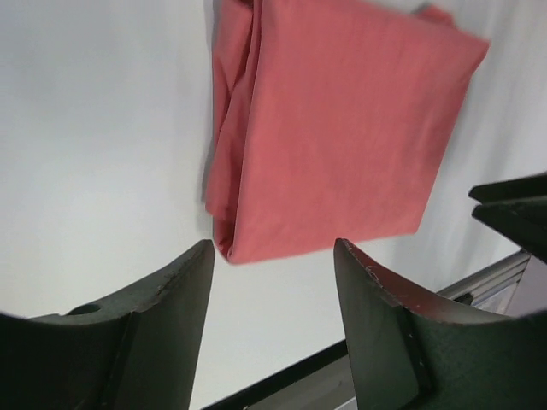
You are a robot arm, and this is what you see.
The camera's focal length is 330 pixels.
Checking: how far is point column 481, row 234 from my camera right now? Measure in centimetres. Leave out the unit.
57.0
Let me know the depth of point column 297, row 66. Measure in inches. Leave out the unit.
9.9
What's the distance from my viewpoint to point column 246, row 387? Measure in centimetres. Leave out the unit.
41.1
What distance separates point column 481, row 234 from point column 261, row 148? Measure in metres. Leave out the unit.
0.488
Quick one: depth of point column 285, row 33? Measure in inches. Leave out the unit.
9.3
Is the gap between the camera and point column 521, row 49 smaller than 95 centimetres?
yes
